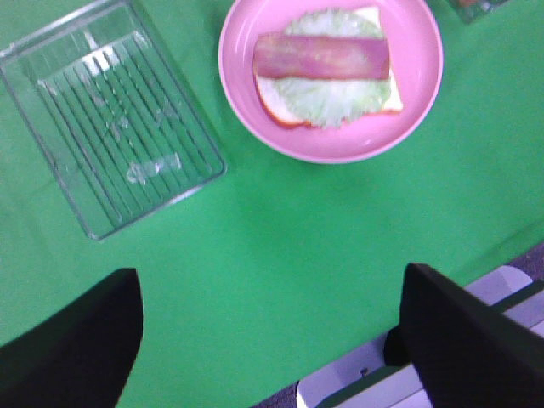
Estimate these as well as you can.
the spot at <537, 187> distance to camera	41.7cm
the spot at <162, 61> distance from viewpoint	41.8cm
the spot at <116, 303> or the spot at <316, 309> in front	the spot at <116, 303>
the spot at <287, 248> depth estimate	40.7cm
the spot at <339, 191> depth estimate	41.2cm
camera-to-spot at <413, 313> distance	11.3cm
